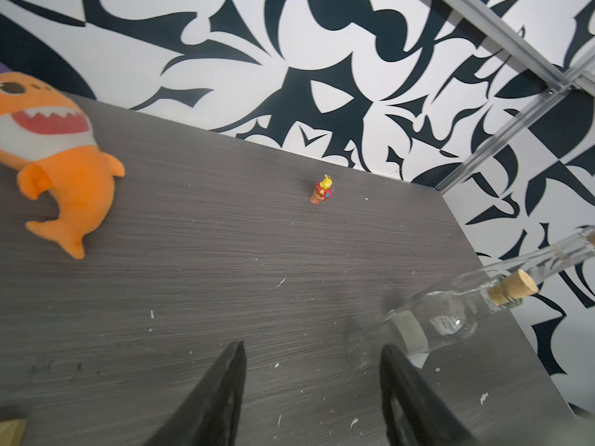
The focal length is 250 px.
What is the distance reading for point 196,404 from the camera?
0.067 m

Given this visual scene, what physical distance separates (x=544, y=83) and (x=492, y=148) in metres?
0.195

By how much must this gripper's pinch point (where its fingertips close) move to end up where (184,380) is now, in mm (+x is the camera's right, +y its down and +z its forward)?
(-138, 128, 212)

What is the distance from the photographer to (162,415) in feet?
0.933

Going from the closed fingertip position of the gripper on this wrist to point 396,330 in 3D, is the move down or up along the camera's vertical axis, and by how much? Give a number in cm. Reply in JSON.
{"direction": "down", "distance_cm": 8.2}

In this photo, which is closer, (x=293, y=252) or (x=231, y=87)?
(x=293, y=252)

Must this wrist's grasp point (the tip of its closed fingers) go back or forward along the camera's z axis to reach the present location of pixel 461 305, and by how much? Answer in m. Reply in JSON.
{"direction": "forward", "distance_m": 0.168}

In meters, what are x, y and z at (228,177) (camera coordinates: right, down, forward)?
(-0.138, -0.088, 0.508)

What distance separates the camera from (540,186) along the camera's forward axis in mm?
681

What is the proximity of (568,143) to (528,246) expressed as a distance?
0.905 ft

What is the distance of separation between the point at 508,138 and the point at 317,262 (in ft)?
2.465

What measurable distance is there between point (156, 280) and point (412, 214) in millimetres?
662

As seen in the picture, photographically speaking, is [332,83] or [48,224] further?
[332,83]

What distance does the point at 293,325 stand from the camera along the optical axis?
39.8 cm

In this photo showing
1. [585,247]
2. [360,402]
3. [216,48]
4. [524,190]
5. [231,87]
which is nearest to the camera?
[585,247]

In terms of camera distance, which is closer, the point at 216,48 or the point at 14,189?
the point at 14,189

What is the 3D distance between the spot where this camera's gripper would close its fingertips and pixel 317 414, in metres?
0.317

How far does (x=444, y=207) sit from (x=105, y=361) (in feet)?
3.017

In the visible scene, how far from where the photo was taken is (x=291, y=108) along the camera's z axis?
0.574 m

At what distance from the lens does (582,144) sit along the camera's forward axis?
1.988 ft

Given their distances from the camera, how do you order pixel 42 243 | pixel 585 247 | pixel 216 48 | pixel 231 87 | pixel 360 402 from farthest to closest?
1. pixel 231 87
2. pixel 216 48
3. pixel 360 402
4. pixel 42 243
5. pixel 585 247

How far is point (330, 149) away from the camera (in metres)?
0.690

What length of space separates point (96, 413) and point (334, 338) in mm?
304

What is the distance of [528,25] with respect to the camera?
0.515 meters

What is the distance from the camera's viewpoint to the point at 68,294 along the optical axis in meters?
0.308

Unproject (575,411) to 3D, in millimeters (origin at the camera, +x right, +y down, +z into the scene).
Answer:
(687, 436, 603)

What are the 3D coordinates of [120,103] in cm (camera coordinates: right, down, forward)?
(-34.8, -22.1, 49.8)
